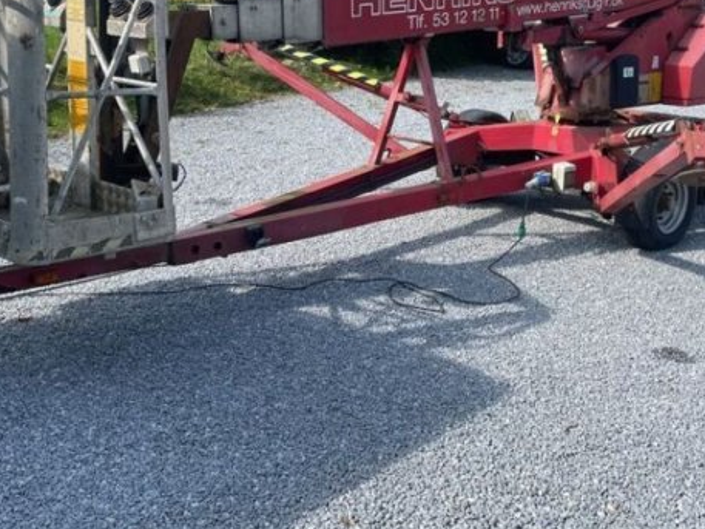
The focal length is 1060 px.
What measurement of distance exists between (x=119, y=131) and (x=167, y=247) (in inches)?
23.8

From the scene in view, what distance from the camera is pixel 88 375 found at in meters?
4.98

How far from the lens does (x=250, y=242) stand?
550 cm

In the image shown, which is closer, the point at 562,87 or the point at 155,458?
the point at 155,458

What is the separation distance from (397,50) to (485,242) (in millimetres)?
12677

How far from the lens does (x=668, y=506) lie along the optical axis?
157 inches

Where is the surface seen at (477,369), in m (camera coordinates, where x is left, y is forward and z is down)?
(-0.61, 5.20, 0.51)

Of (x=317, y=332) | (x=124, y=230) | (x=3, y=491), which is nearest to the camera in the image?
(x=3, y=491)

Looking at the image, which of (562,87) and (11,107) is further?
(562,87)

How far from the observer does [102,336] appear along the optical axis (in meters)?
5.46

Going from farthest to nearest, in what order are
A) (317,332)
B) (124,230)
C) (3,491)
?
(317,332), (124,230), (3,491)

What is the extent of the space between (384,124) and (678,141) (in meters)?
1.80

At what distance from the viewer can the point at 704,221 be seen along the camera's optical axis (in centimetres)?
826

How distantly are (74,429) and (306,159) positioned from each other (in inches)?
254

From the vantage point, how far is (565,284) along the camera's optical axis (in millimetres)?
6581

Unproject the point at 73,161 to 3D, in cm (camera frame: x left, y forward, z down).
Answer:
(117, 442, -43)

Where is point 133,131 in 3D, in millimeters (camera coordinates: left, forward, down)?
(946, 4574, -573)

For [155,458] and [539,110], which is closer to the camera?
[155,458]

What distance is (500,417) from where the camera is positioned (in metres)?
4.68

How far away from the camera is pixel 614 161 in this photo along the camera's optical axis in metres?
7.05

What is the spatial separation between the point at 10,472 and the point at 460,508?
1.71m

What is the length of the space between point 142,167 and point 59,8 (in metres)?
0.83

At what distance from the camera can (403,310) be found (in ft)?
19.7
